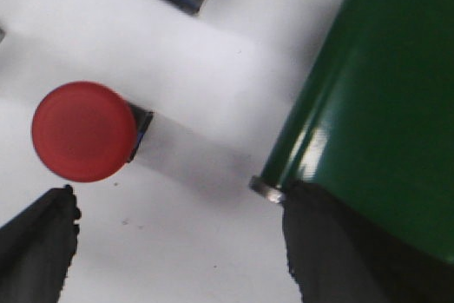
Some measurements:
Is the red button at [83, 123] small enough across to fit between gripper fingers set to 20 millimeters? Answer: no
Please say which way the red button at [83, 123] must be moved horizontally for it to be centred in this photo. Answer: right
